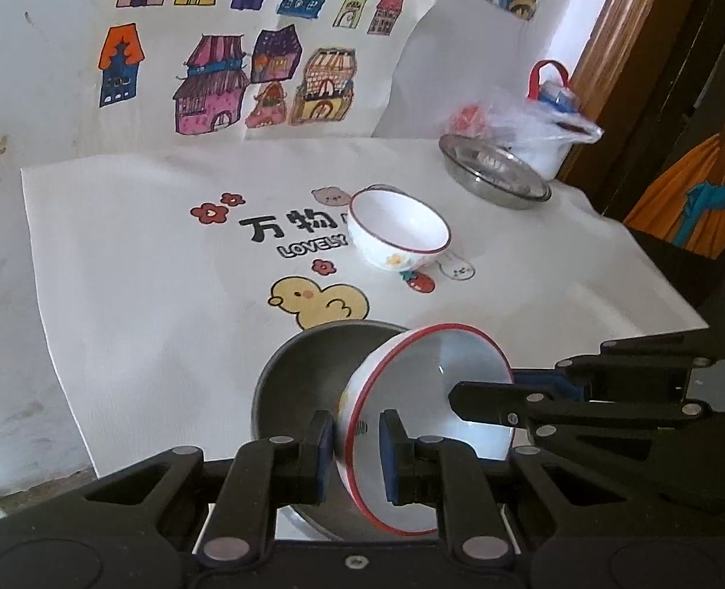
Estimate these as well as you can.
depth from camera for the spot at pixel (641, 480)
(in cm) 9.0 centimeters
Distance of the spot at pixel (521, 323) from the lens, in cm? 36.8 centimeters
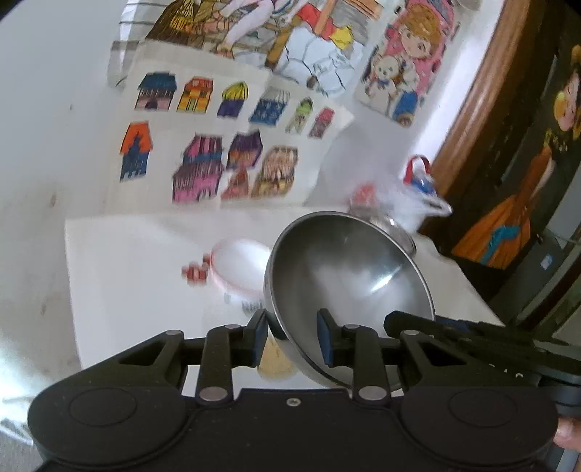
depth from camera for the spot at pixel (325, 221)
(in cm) 18.5 centimeters
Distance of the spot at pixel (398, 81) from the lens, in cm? 46.1 centimeters
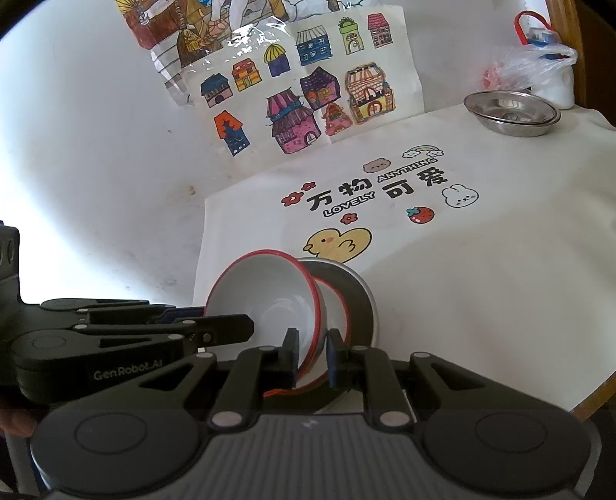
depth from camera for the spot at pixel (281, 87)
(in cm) 38.9 centimeters
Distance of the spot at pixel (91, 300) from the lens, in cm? 16.2 centimeters
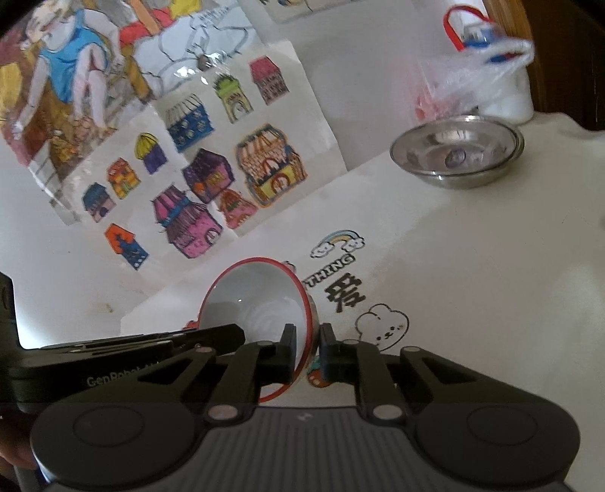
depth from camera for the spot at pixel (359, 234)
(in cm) 28.9 centimeters
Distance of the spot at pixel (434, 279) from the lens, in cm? 20.8 centimeters
